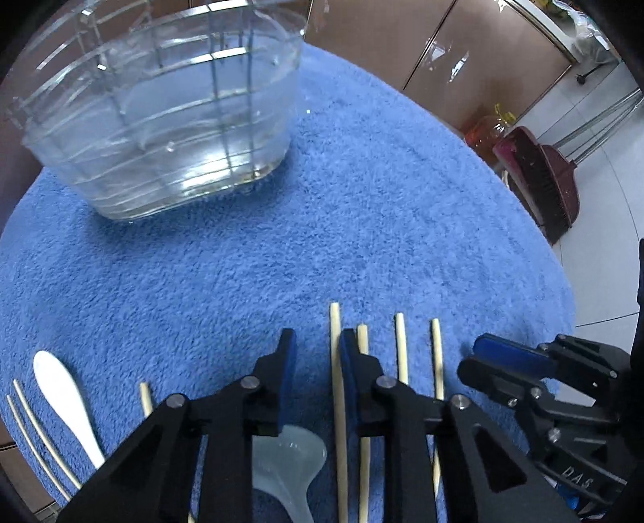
Operator: Estimate the camera's range to the translucent spoon at [290, 462]. Not visible? Then just say NOT_FOUND.
Robot: 0.103 metres
Operator: Does the spot at [145, 125] or the spot at [161, 340] sit farther from the camera?
Robot: the spot at [161, 340]
Operator: Where in the image do you see a blue towel, and how far from the camera (in m)? Not visible? Then just say NOT_FOUND.
Robot: [362, 201], 0.171 metres
